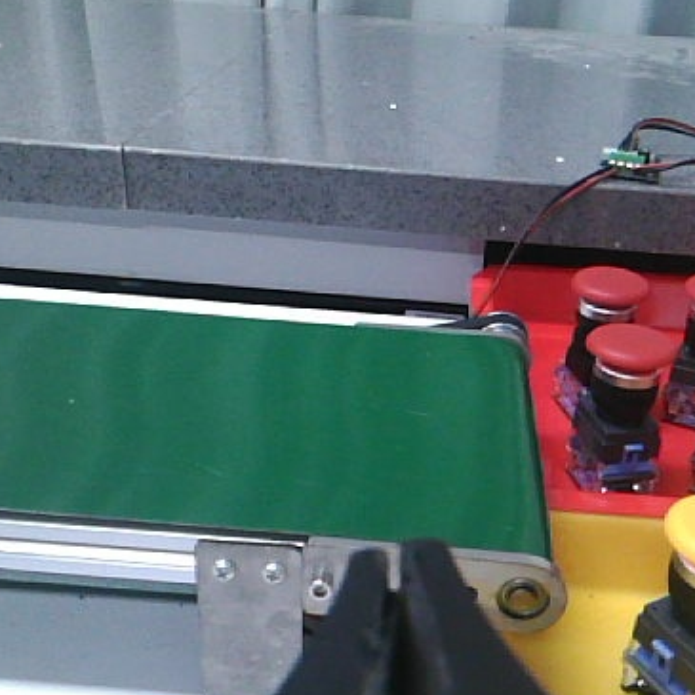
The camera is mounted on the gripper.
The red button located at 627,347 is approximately 3.7 centimeters in width.
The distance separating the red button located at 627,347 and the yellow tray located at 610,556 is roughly 8.8 centimeters.
